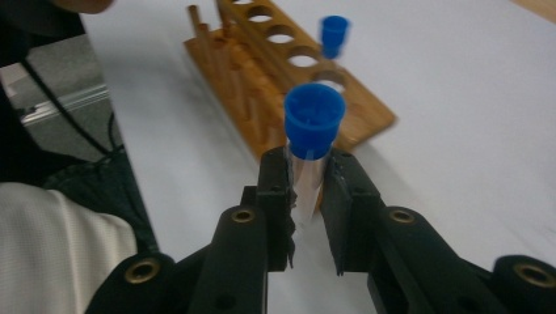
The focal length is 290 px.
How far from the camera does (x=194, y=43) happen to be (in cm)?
31.7

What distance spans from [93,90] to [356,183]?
1.39 metres

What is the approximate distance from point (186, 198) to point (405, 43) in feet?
0.98

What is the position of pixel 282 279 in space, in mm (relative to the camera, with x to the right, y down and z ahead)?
(4, 87, 201)

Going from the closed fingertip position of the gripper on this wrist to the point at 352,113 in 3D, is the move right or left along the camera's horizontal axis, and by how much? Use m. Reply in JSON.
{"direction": "right", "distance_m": 0.035}

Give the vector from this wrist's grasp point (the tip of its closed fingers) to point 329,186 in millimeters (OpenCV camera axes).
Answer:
(7, 3, -24)

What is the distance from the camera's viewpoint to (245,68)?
295 mm

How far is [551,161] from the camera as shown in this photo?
0.24m

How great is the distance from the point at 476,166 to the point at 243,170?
0.661 ft

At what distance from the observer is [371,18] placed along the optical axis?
36.2 cm

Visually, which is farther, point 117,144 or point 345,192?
point 117,144

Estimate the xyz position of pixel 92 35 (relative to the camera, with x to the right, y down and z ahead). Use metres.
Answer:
(-0.232, -0.152, 0.355)

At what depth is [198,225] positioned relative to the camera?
22.3 centimetres

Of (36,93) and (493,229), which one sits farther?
(36,93)

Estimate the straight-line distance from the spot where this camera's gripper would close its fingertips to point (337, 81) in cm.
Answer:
9.9

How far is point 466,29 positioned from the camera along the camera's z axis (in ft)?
1.13

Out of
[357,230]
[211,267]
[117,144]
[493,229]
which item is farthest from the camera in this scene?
[117,144]

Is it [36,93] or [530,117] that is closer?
[530,117]

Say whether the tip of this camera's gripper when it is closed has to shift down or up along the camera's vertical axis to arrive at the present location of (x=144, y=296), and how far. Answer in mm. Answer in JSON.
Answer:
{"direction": "down", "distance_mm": 19}

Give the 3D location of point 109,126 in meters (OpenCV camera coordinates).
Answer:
(-0.649, -0.117, 1.095)

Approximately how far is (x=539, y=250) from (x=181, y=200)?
27.3 cm

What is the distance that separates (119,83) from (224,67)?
0.494 ft

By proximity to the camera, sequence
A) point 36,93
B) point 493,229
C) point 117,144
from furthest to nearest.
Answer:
point 36,93 > point 117,144 > point 493,229

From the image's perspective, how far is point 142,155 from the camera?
259 mm

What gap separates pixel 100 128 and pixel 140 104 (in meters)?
0.97

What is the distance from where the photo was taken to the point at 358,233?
0.246 feet

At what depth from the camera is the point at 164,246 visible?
0.21 m
